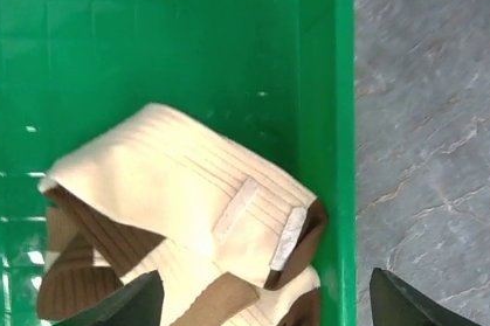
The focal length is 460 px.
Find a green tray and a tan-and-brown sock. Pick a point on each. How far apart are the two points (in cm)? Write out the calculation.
Green tray: at (28, 46), depth ≈ 27.4 cm
Tan-and-brown sock: at (161, 174), depth ≈ 26.1 cm
Offset across the image ≈ 11.6 cm
Depth offset = 27.4 - 26.1 = 1.3 cm
Straight-line distance = sqrt(offset across the image^2 + depth offset^2) = sqrt(11.6^2 + 1.3^2) = 11.7 cm
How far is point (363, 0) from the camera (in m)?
0.33
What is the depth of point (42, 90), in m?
0.28
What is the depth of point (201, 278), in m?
0.29
